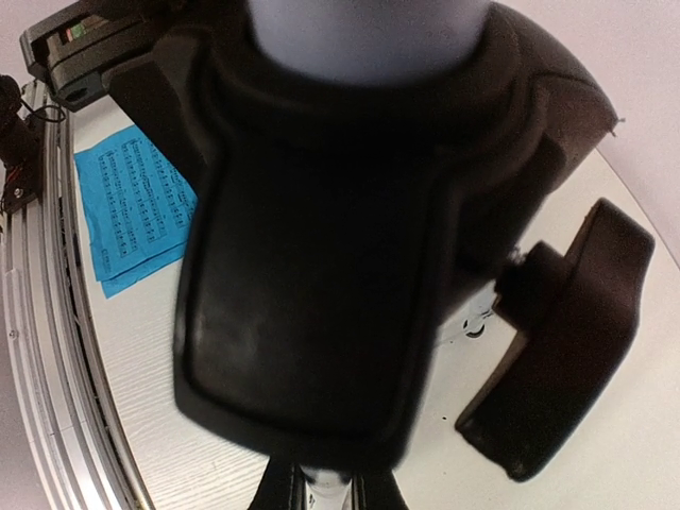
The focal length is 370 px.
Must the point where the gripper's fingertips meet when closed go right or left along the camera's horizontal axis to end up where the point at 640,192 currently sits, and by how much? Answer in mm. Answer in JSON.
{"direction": "right", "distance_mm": 463}

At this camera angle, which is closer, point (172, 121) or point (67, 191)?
point (172, 121)

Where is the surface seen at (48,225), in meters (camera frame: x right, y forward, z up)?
(-0.354, 0.359, 0.037)

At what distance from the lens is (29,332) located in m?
0.304

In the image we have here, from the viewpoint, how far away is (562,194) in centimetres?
40.2

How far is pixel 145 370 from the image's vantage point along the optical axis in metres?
0.309

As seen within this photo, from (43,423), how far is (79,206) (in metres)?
0.261

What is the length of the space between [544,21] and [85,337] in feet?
2.487

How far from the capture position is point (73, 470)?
10.00 inches

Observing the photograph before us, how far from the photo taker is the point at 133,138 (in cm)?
41.8

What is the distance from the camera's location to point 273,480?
67 mm

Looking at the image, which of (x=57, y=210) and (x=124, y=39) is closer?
(x=124, y=39)

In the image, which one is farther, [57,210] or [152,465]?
[57,210]

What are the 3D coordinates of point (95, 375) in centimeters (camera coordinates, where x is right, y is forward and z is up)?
(-24.1, 30.3, -12.2)

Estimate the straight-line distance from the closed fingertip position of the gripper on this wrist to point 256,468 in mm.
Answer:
238

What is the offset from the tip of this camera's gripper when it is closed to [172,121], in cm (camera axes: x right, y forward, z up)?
(-4.8, 0.6, 9.3)

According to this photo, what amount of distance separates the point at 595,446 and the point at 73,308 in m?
0.580

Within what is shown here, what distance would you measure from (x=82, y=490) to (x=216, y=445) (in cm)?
15.7

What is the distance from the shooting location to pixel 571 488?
262 mm

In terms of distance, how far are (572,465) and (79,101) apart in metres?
0.454

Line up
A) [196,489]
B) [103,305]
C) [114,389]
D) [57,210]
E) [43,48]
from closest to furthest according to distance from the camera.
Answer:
[43,48], [196,489], [114,389], [103,305], [57,210]

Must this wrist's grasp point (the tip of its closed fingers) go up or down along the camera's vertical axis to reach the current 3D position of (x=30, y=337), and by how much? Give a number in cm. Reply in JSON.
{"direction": "down", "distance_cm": 3.8}

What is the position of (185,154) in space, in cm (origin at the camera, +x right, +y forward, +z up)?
(-4.7, 10.7, 3.2)

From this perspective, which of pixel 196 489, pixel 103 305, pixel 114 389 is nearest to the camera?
pixel 196 489

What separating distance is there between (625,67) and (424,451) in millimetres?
543

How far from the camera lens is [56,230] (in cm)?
36.1

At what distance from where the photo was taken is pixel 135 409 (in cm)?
29.3
